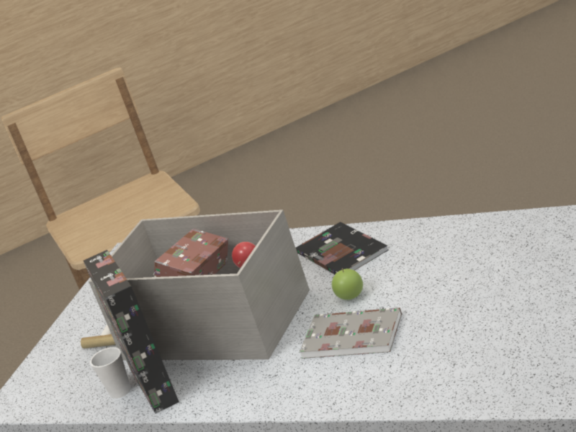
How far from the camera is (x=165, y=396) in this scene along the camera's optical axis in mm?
2462

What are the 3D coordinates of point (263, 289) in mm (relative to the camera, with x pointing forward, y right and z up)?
(2518, -53, -159)

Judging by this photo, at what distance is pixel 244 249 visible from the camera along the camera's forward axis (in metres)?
2.583

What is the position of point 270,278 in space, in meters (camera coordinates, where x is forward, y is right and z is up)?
(2.551, -0.038, -0.136)

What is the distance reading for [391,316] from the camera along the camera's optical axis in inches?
98.39

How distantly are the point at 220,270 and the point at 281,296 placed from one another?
0.801 ft

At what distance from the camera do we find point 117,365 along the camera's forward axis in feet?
8.274

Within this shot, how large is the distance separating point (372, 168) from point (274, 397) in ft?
7.628

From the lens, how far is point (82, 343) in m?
2.770

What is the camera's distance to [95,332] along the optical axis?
2.840m

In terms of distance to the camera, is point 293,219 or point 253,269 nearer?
point 253,269

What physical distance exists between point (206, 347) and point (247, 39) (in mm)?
2685

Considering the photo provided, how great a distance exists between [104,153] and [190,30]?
2.069ft

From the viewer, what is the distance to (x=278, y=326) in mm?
2571

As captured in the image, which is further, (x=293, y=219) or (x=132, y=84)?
(x=132, y=84)

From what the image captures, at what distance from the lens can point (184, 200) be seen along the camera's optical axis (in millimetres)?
3751
